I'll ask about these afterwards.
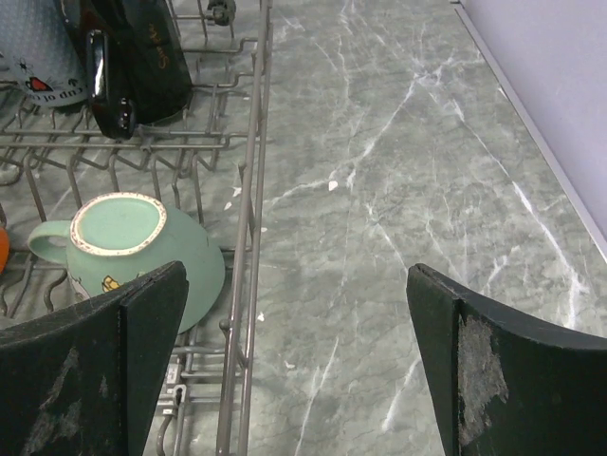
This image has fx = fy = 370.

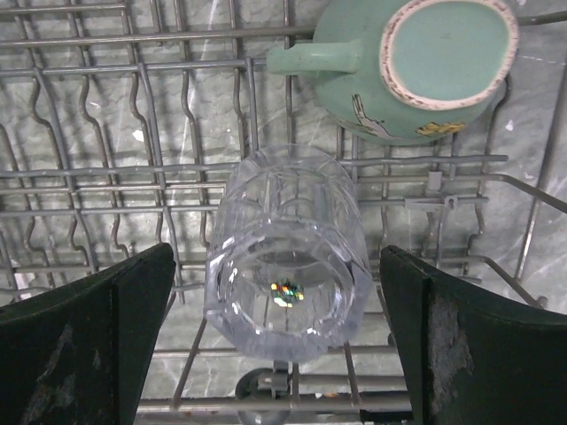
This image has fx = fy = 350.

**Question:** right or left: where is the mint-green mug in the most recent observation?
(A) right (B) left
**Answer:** A

